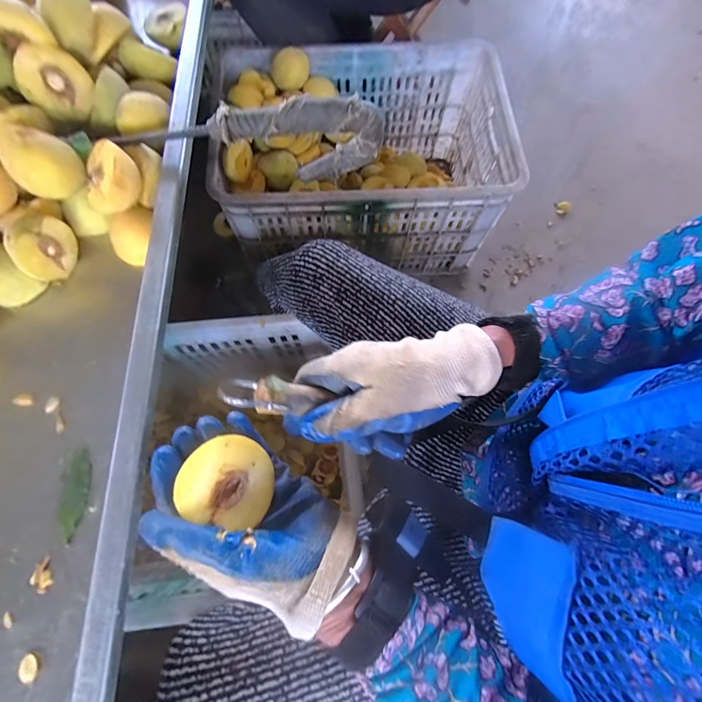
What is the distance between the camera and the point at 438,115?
841 millimetres

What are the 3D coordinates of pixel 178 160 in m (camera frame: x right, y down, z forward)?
(-0.180, -0.199, 0.382)

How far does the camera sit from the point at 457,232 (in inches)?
27.79

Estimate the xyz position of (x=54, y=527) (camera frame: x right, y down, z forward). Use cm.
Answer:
(-26.1, 15.5, 32.2)

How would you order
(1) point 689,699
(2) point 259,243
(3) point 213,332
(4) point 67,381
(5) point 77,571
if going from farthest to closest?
(2) point 259,243 > (3) point 213,332 > (4) point 67,381 > (5) point 77,571 > (1) point 689,699

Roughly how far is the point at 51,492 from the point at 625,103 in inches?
63.01

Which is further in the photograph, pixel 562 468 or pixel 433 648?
pixel 433 648

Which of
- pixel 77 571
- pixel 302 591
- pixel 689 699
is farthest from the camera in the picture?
pixel 77 571

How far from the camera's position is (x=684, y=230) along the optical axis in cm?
25.7

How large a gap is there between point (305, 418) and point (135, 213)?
0.309 m

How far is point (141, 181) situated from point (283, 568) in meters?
0.382

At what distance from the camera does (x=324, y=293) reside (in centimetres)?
41.7

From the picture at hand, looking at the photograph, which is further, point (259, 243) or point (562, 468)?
point (259, 243)

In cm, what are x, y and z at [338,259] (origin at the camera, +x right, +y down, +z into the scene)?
(-1.5, -10.4, 41.6)

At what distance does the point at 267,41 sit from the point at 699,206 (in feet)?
3.670

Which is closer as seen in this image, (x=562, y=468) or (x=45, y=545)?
(x=562, y=468)

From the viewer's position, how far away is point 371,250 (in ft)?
2.419

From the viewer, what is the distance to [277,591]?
0.712 ft

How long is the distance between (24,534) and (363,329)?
368 millimetres

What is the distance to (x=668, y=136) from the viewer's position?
3.427 feet

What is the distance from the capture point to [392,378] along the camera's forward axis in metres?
0.239

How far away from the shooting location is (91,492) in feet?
1.080

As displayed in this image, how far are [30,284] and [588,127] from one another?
4.394 feet
